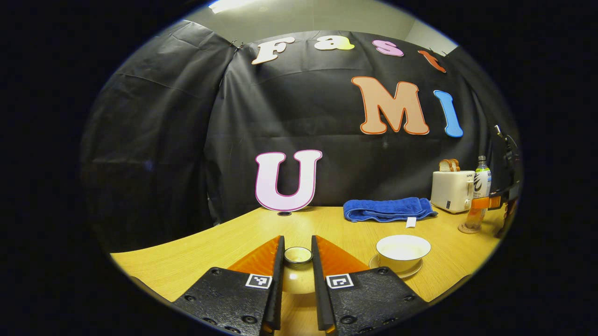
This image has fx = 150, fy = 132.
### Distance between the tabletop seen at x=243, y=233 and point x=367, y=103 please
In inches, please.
28.1 inches

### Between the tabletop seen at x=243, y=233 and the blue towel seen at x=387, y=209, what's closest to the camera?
The tabletop

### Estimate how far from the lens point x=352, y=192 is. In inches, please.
24.6 inches

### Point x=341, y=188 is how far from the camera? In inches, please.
25.1 inches

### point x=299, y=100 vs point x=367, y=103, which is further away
Point x=299, y=100

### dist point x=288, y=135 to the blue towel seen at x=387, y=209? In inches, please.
21.8 inches

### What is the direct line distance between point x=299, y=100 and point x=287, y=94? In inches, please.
3.0 inches

